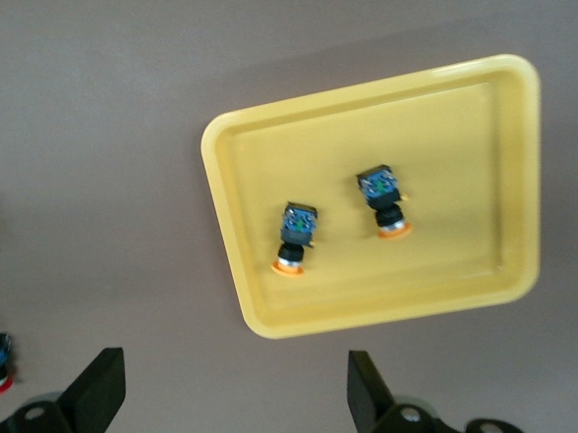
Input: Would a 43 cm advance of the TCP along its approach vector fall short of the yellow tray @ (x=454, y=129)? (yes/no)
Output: no
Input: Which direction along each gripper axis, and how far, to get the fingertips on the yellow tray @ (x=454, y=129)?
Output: 21.3 cm to the right, 12.9 cm up and 25.0 cm forward
